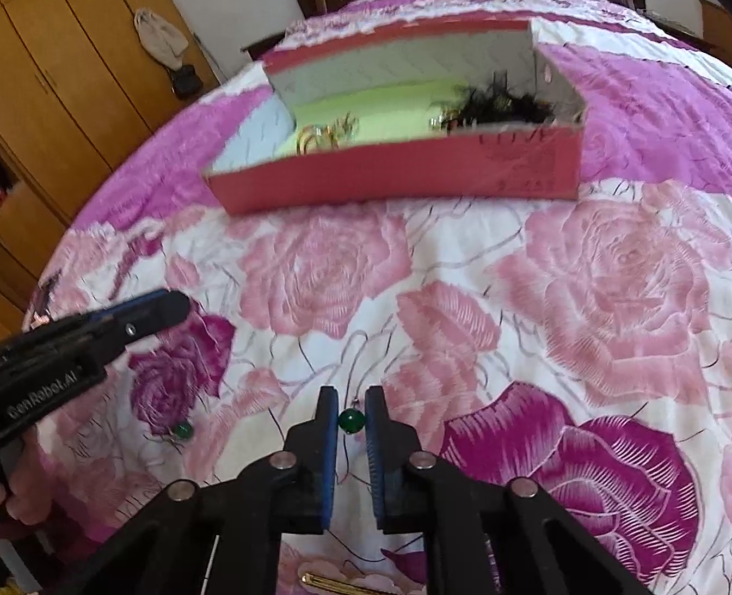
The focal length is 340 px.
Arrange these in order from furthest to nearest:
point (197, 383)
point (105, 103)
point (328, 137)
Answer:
1. point (105, 103)
2. point (328, 137)
3. point (197, 383)

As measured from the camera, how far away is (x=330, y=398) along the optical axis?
109 millimetres

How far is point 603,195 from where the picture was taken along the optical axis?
0.162 metres

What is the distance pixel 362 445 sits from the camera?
125mm

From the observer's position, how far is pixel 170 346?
0.622 ft

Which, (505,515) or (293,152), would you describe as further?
(293,152)

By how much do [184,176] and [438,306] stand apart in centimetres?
35.8

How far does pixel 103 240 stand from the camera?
0.335 meters

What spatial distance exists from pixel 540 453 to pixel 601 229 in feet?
0.416

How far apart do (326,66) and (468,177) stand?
0.212m

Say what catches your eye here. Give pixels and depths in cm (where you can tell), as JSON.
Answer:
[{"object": "quilted spread", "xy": [593, 271], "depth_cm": 13.7}, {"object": "cloth bag", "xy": [160, 41]}]

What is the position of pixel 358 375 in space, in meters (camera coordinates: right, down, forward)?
(-0.003, 0.035, 0.146)

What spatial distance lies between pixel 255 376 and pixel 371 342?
0.062 metres

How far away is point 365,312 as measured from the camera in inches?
6.54

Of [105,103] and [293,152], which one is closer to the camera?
[293,152]

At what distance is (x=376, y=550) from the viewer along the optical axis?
97 mm

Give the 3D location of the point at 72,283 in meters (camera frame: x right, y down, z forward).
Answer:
(-0.360, -0.023, 0.292)

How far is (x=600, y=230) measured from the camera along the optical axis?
15.0 cm
